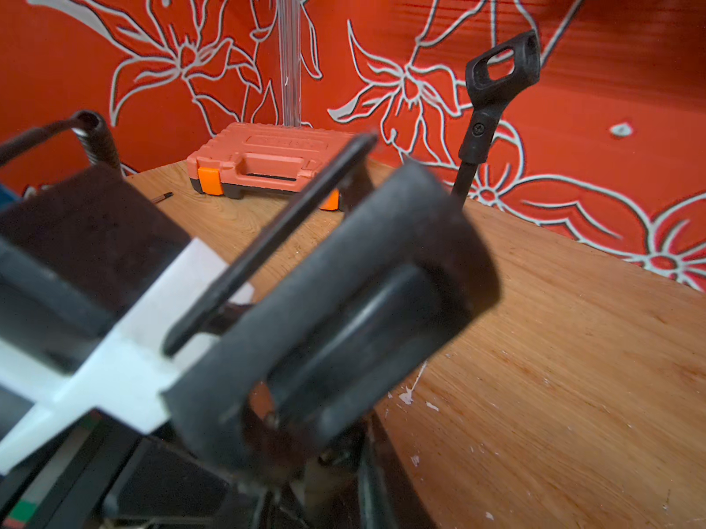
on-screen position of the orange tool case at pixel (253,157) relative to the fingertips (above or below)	above
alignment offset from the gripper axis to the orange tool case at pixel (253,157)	4.5 in to the left, 0.4 in up
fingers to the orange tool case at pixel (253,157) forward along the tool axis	16.8 in
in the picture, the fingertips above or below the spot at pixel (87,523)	above
